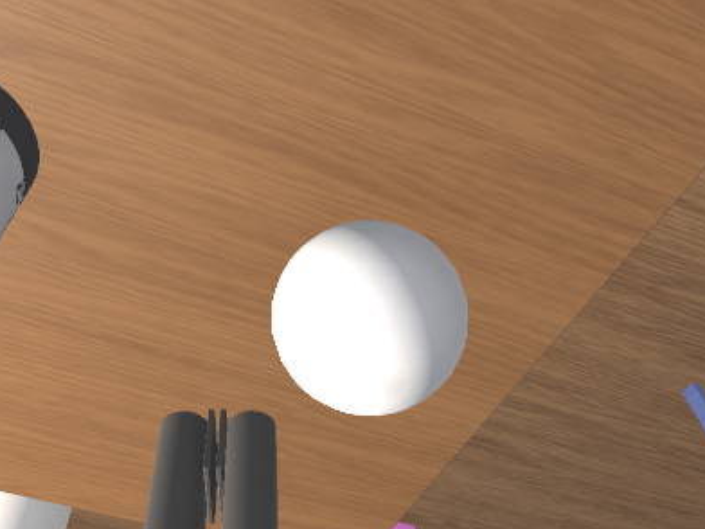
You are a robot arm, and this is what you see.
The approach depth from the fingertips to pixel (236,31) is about 4 in.
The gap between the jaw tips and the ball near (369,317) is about 2 in.
